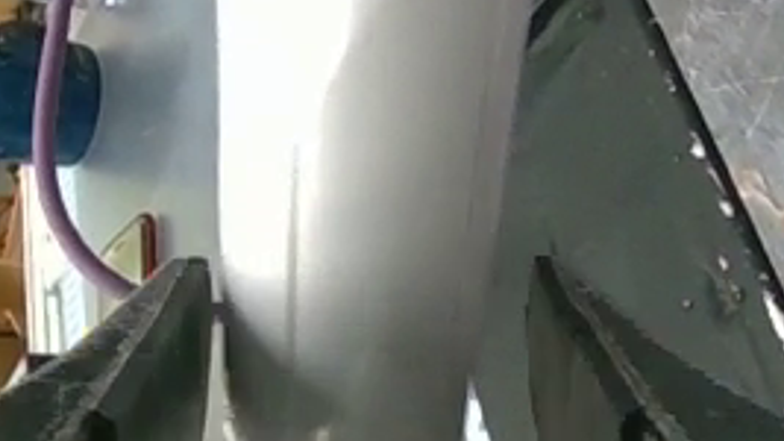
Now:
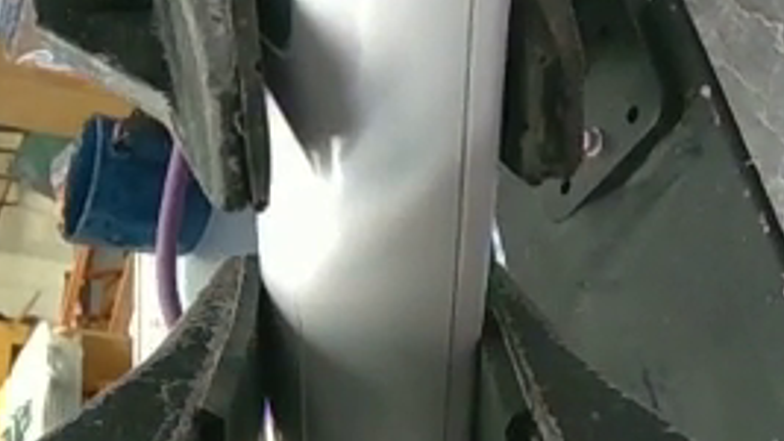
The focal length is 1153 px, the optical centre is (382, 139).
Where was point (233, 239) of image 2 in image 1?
[122, 145]
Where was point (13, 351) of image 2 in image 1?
out of view
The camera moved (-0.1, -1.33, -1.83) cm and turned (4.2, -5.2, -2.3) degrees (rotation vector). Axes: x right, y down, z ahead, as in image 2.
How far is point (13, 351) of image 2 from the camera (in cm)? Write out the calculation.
Match in image 1: out of view, so can't triangulate
Depth by eye: about 333.0 cm
